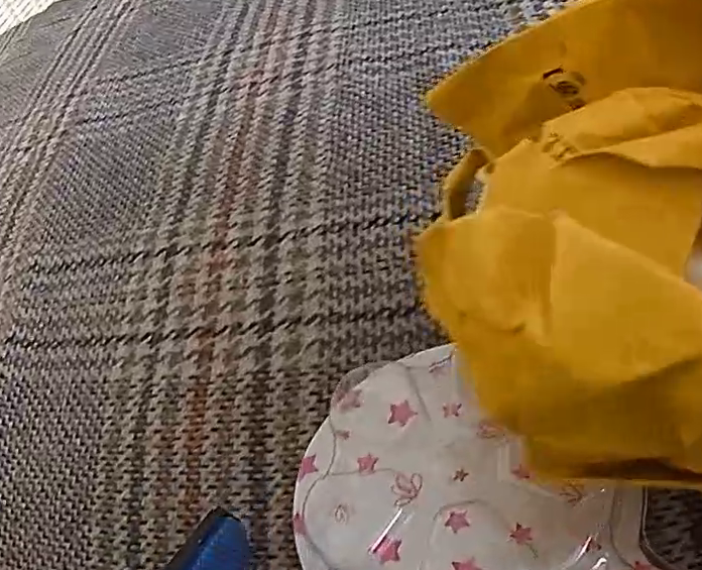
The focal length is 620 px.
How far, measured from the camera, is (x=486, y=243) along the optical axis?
7.4 cm

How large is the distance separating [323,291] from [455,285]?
81 millimetres

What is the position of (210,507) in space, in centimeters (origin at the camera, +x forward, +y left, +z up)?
(13.0, 3.3, -4.8)

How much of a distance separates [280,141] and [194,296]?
5.9cm

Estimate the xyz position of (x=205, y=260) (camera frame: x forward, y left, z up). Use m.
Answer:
(0.173, 0.041, 0.007)

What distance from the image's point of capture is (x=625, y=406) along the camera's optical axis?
6.2 centimetres

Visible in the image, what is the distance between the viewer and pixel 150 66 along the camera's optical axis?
25.8 cm

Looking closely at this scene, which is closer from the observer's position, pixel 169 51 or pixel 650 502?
pixel 650 502

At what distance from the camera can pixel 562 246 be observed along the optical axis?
6.8 centimetres

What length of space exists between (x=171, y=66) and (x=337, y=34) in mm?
76

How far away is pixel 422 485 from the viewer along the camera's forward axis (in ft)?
0.374

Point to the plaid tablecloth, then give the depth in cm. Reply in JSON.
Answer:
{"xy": [101, 255], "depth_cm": 19.0}

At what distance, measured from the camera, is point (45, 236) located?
206 millimetres

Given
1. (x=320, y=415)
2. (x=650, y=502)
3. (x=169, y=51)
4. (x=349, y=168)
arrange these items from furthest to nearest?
(x=169, y=51), (x=349, y=168), (x=320, y=415), (x=650, y=502)

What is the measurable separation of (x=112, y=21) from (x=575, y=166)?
0.320 metres

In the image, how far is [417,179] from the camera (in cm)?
16.8

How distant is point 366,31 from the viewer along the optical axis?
0.223m

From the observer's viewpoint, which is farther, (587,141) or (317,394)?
(317,394)

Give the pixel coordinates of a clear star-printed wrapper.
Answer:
(444, 548)
